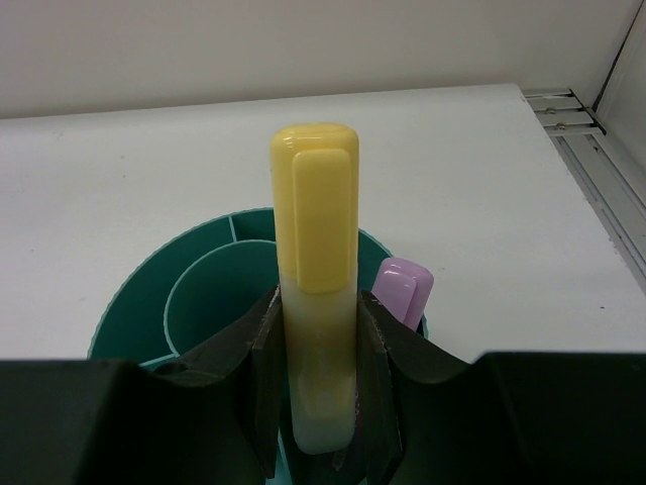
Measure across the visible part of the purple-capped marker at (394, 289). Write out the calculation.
Real size ≈ 2.1 cm
Endpoints: (375, 282), (427, 301)
Size in the image = √((427 − 375)² + (301 − 282)²) = 55 px
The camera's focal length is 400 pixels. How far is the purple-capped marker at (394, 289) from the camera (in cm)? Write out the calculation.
Distance from the camera = focal length × real size / size in the image = 400 × 2.1 / 55 = 15.3 cm
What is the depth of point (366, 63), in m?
0.44
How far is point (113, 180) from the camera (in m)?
0.39
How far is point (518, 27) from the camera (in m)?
0.41
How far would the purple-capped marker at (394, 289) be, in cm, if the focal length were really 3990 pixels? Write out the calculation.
Distance from the camera = focal length × real size / size in the image = 3990 × 2.1 / 55 = 152.3 cm
